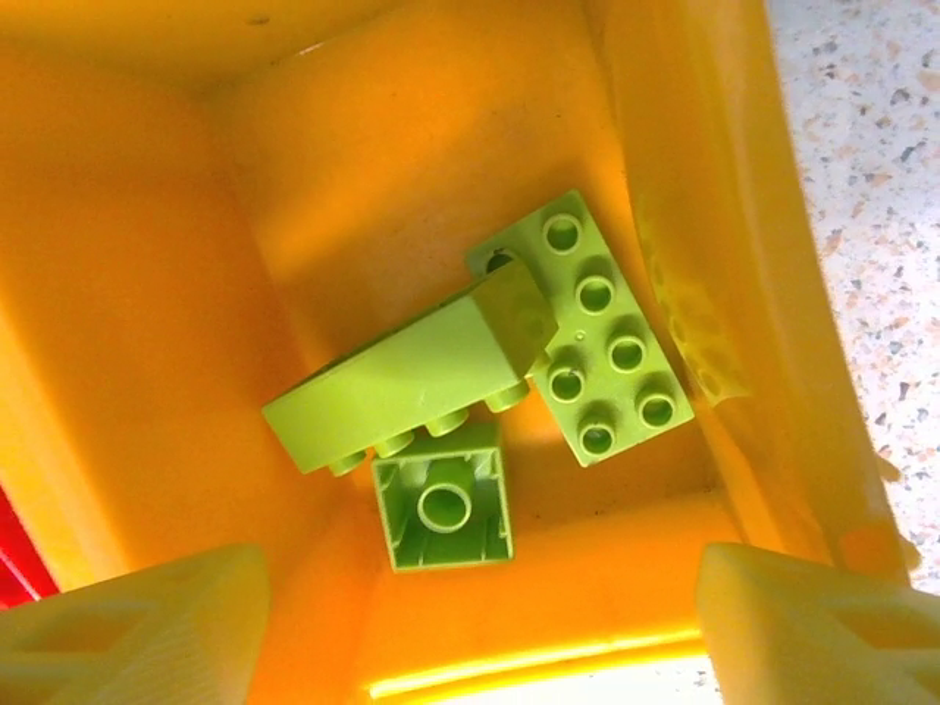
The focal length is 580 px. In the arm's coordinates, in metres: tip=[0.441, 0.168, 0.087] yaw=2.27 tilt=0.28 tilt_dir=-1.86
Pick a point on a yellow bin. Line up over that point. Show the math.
Yellow bin: pixel (246, 184)
Spot straight below the gripper: (510, 457)
Gap right in the image ≈ -0.072 m
Gap up in the image ≈ 0.066 m
Image right, in the arm's axes = (cos(yaw), sin(yaw)) = (cos(2.27), sin(2.27)) = (-0.644, 0.765)
Image up, in the arm's axes = (-sin(yaw), cos(yaw)) = (-0.765, -0.644)
Move = gap right · image right + gap up · image up = -0.072 · (-0.644, 0.765) + 0.066 · (-0.765, -0.644) = (-0.004, -0.098) m
Goal = tip + move = (0.441, 0.168) + (-0.004, -0.098) = (0.437, 0.070) m
Length of the move = √((-0.004)² + (-0.098)²) = 0.098 m
Lined up already (within 0.02 m)? 0.098 ≥ 0.02, so no
